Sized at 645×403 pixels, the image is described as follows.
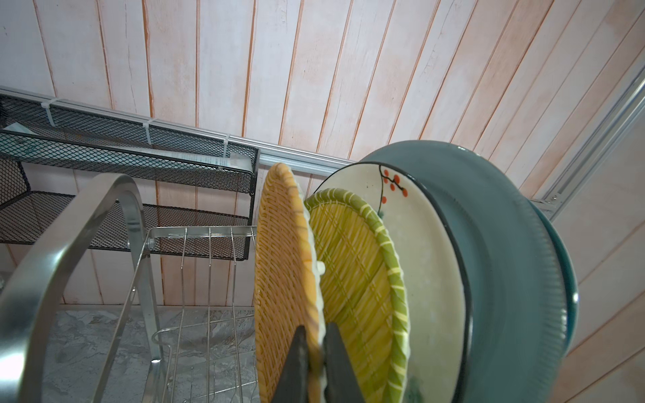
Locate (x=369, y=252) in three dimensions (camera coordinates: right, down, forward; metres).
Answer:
(0.033, 0.026, 0.140)

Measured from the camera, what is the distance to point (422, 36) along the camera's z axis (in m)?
0.388

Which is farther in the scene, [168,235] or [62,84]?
[62,84]

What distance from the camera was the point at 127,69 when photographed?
0.332 meters

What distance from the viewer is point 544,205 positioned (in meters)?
0.570

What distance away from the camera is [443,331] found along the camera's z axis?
4.40 inches

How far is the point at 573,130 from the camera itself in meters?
0.515

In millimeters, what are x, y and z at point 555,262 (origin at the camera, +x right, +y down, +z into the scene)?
(116, 24, 109)

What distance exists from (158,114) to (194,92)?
0.068 metres

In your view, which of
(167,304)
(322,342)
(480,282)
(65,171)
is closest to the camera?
(322,342)

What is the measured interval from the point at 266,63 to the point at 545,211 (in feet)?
2.433

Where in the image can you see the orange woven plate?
(283,278)

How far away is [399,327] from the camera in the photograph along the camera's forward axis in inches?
4.33

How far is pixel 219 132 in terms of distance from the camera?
377 millimetres

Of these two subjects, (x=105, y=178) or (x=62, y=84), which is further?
(x=62, y=84)

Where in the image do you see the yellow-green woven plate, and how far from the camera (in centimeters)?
(356, 278), 14.9 centimeters

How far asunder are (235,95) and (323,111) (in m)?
0.151

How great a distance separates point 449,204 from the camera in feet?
0.525

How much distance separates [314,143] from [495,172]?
1.100 feet
